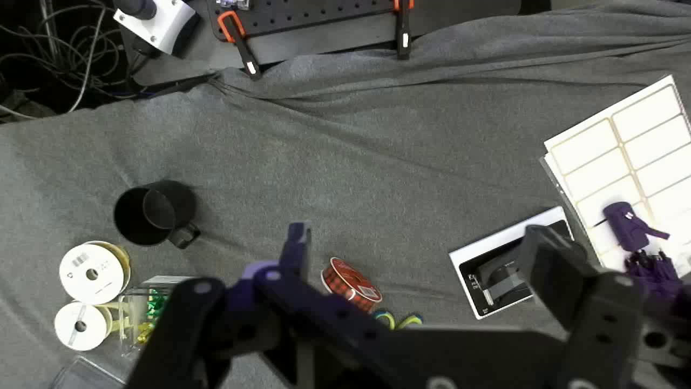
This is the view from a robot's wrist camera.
[request] Camera distance of the spot at pixel (574,170) (cm)?
[reply] 64.1 cm
[request] What's the straight distance from the spot at pixel (496,138) over to the spot at pixel (671,161) (cm)?
[reply] 29.0 cm
[request] Find the real distance, not the image one, between the spot at pixel (124,138) and the spot at pixel (574,170). Report lengths in cm.
[reply] 72.0 cm
[request] Compute the depth of the spot at pixel (413,122) in camera coordinates. Report lengths in cm.
[reply] 62.4 cm
